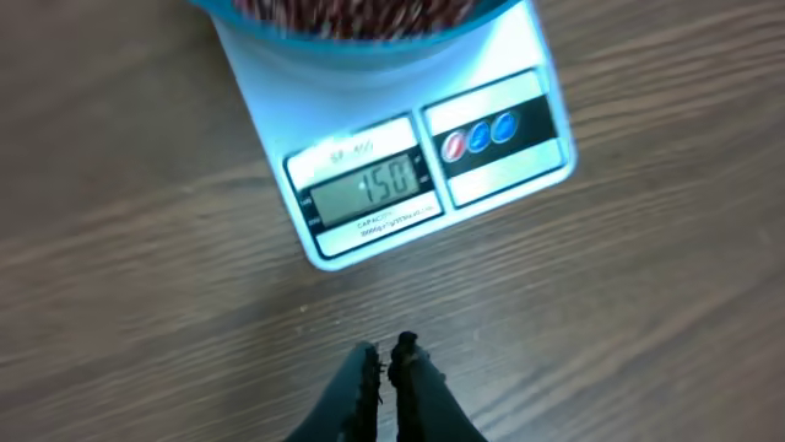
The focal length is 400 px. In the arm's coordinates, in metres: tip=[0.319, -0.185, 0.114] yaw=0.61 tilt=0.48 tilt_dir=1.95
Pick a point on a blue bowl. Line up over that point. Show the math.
Blue bowl: pixel (367, 30)
Going straight down, the gripper lands at: (365, 284)
Gap right in the image ~ -0.004 m
Gap up in the image ~ 0.114 m
Image right, in the arm's axes = (cos(yaw), sin(yaw)) = (cos(0.61), sin(0.61)) = (0.820, 0.573)
Image up, in the arm's axes = (-sin(yaw), cos(yaw)) = (-0.573, 0.820)
Move = gap right * image right + gap up * image up = -0.004 * (0.820, 0.573) + 0.114 * (-0.573, 0.820) = (-0.069, 0.091) m
Target = tip + move = (0.319, -0.185) + (-0.069, 0.091) = (0.250, -0.094) m
Length of the move = sqrt((-0.069)**2 + 0.091**2) = 0.114 m
Lined up already (within 0.02 m)? 0.114 >= 0.02, so no
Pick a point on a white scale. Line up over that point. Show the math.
White scale: pixel (492, 172)
Going straight down, the gripper lands at: (365, 284)
Gap right in the image ~ 0.066 m
Gap up in the image ~ 0.061 m
Image right, in the arm's axes = (cos(yaw), sin(yaw)) = (cos(0.61), sin(0.61)) = (0.820, 0.573)
Image up, in the arm's axes = (-sin(yaw), cos(yaw)) = (-0.573, 0.820)
Move = gap right * image right + gap up * image up = 0.066 * (0.820, 0.573) + 0.061 * (-0.573, 0.820) = (0.019, 0.088) m
Target = tip + move = (0.319, -0.185) + (0.019, 0.088) = (0.338, -0.097) m
Length of the move = sqrt(0.019**2 + 0.088**2) = 0.090 m
Lined up already (within 0.02 m)? 0.090 >= 0.02, so no
